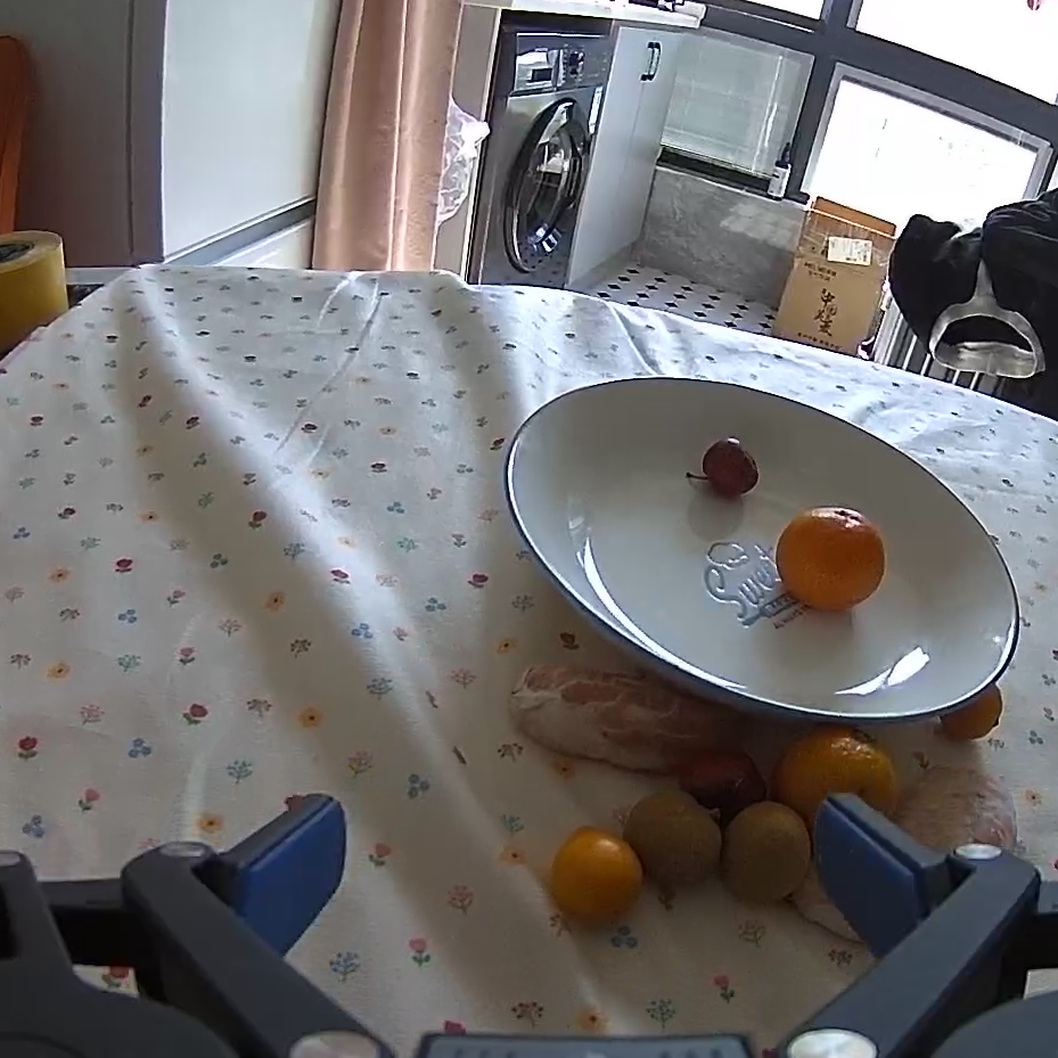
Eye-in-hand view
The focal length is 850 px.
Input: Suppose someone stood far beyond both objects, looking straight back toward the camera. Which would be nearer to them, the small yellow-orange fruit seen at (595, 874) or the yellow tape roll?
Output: The yellow tape roll.
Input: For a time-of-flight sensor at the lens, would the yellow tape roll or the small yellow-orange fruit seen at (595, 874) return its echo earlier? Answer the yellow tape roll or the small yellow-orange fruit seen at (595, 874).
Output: The small yellow-orange fruit.
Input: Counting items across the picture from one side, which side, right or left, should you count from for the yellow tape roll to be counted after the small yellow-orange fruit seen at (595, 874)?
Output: Right.
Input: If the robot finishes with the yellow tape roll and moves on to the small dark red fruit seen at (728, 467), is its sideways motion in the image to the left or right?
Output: Right.
